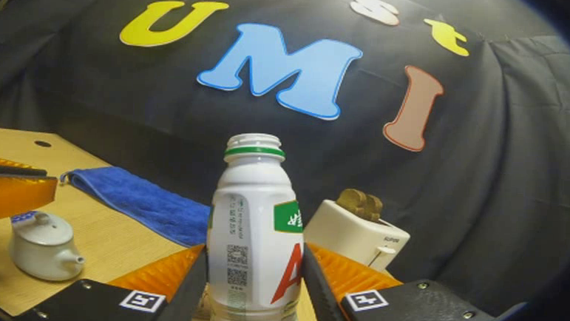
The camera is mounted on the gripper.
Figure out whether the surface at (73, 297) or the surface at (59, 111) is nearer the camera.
the surface at (73, 297)

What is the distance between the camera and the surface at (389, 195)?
22.7 inches

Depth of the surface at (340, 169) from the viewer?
22.8 inches

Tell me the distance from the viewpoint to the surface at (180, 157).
23.4 inches

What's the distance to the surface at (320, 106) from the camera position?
22.9 inches

